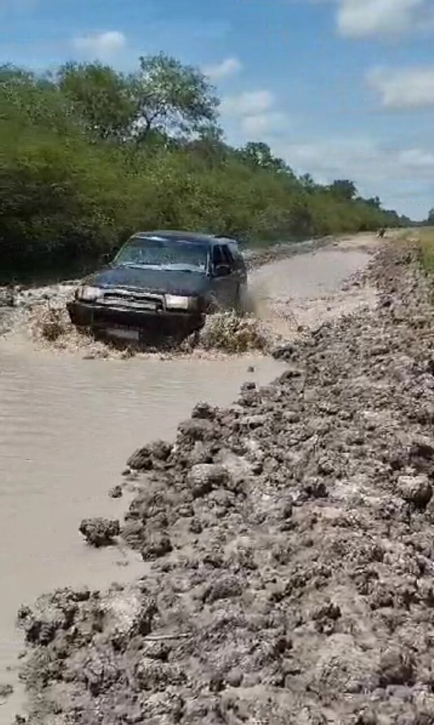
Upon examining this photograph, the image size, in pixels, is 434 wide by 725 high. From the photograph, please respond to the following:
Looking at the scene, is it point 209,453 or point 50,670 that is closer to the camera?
point 50,670

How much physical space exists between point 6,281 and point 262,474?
21305 millimetres

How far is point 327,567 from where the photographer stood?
17.5 feet

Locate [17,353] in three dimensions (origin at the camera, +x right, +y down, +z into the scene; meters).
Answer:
(-2.67, -0.12, 14.56)

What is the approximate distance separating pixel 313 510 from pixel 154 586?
1.28 meters

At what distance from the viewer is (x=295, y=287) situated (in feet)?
111

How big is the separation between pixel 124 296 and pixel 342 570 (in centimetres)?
920

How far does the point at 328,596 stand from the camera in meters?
5.01

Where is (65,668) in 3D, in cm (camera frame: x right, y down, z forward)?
(-65, 131, 465)

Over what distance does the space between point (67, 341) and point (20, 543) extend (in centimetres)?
834

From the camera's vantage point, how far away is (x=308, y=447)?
8.20 metres

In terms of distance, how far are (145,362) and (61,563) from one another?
7.80 meters

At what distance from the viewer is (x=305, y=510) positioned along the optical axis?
6.48 meters

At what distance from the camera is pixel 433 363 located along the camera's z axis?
13.0 metres

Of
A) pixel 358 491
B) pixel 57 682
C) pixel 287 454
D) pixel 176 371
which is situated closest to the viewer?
pixel 57 682

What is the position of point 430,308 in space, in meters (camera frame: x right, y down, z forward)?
(4.55, -1.15, 23.16)

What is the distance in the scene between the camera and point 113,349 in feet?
47.1

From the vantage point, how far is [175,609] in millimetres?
5043

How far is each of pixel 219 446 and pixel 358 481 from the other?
157cm

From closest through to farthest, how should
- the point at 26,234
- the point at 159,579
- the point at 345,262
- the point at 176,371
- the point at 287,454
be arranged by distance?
1. the point at 159,579
2. the point at 287,454
3. the point at 176,371
4. the point at 26,234
5. the point at 345,262

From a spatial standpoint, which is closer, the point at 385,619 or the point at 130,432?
the point at 385,619

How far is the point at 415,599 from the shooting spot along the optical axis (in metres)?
5.12

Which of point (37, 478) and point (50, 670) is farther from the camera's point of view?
point (37, 478)
